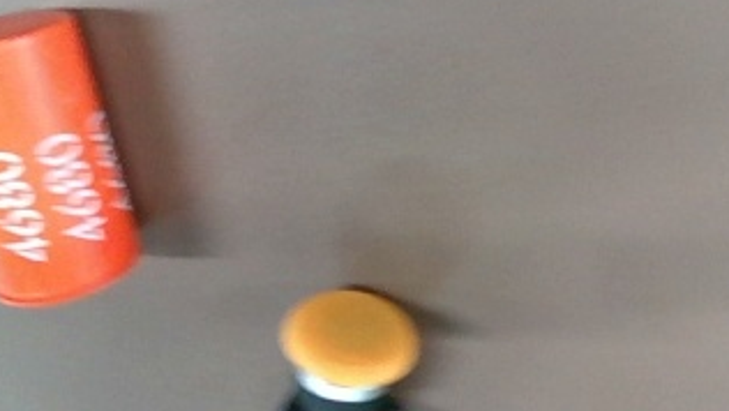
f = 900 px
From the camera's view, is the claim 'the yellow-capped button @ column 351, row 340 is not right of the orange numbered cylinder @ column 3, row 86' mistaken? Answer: yes
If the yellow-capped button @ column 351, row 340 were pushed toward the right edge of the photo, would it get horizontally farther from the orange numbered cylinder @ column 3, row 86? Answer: yes
